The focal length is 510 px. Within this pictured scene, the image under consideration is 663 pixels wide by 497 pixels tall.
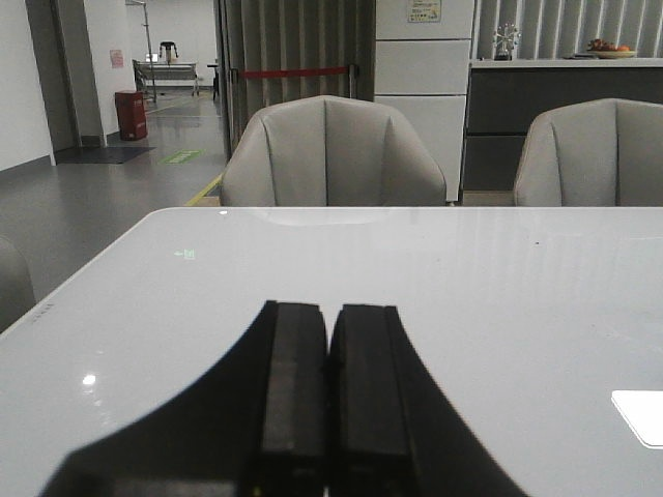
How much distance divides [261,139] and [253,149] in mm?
36

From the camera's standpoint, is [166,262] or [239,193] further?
[239,193]

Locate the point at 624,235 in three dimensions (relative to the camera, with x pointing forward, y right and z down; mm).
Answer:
(758, 431, 15)

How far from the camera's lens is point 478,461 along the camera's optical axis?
7.1cm

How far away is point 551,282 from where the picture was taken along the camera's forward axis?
0.613 metres

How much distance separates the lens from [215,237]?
0.774 meters

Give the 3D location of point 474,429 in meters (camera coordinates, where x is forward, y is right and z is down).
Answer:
(0.378, 0.105, 0.151)

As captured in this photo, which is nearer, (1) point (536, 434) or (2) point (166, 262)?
(1) point (536, 434)

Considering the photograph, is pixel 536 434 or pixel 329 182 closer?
pixel 536 434

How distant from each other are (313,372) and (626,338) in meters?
0.502

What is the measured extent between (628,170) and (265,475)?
1.181m

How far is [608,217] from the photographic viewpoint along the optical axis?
835 mm

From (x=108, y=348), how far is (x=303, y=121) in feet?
2.571

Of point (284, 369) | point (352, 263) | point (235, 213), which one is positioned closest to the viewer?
point (284, 369)

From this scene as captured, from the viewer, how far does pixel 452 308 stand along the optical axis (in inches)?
21.77

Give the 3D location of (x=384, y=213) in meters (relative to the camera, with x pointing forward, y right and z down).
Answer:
(0.870, 0.090, -0.020)

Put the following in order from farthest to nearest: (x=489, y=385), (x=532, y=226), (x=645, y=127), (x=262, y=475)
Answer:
1. (x=645, y=127)
2. (x=532, y=226)
3. (x=489, y=385)
4. (x=262, y=475)

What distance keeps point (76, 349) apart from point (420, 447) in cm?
49.6

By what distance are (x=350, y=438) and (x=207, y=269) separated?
61.1 cm

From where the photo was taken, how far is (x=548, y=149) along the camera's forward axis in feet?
3.420

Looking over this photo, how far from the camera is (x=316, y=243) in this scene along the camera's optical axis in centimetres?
74.3

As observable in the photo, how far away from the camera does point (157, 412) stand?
0.073 m

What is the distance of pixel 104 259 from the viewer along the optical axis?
2.303 feet
